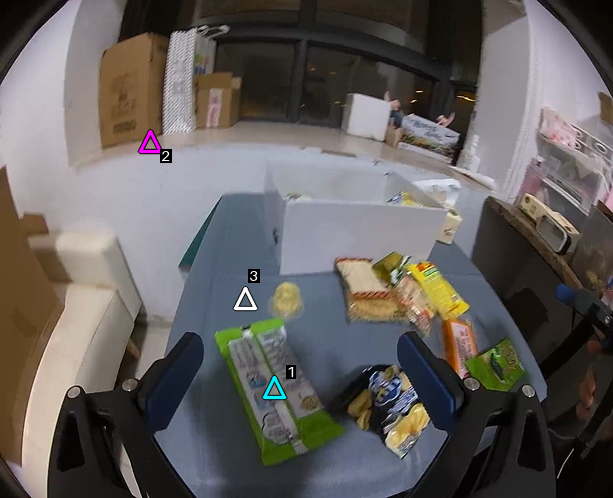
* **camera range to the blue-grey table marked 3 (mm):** 303
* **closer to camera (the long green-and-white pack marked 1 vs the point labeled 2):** long green-and-white pack marked 1
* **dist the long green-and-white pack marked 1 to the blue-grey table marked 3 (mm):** 134
